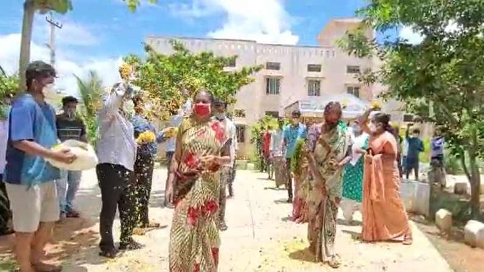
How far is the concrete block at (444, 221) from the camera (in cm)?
731.6
